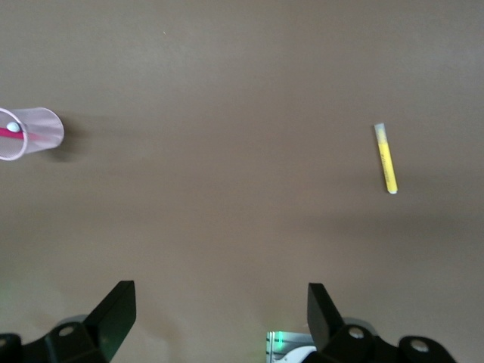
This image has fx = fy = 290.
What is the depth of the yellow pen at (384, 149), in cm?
53.9
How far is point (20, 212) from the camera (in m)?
0.651
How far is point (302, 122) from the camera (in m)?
0.531
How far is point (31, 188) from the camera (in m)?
0.631
